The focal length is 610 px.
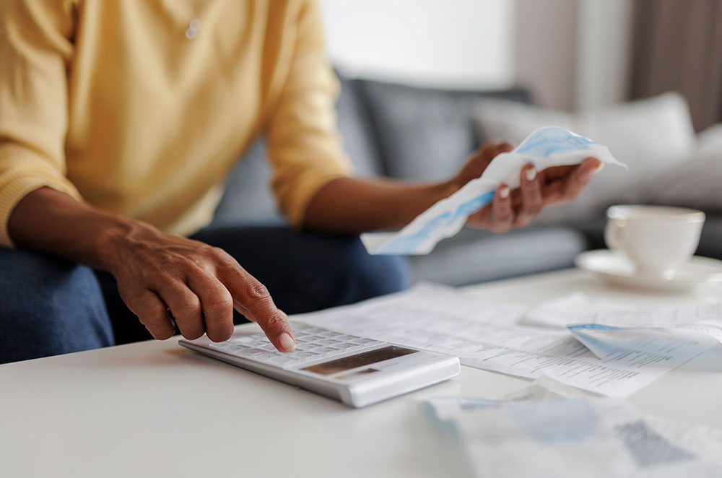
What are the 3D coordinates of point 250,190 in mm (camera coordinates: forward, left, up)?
(1644, 295, 128)

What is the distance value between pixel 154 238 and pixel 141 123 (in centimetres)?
41

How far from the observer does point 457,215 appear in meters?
0.67

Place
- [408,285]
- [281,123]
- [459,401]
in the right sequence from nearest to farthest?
[459,401] < [408,285] < [281,123]

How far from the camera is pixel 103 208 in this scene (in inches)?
38.2

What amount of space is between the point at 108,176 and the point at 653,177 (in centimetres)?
161

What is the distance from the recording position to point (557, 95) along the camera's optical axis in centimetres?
329

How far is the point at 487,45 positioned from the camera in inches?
114

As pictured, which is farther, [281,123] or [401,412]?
[281,123]

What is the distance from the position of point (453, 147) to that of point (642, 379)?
178cm

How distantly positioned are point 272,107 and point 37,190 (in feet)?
1.65

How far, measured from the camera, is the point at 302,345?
19.5 inches

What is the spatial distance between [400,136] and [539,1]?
1493 mm

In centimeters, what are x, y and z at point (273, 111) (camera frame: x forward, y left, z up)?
(114, 16, 24)

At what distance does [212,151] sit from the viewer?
1021mm

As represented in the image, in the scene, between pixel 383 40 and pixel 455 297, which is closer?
pixel 455 297

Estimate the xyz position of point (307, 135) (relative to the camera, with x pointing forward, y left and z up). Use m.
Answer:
(1.09, 0.10, 0.18)

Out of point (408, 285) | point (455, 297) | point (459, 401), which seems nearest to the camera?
point (459, 401)

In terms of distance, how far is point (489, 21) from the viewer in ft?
9.37

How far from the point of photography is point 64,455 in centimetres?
33

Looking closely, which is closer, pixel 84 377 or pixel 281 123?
pixel 84 377

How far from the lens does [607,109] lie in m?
3.26

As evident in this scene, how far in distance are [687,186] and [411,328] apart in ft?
4.90
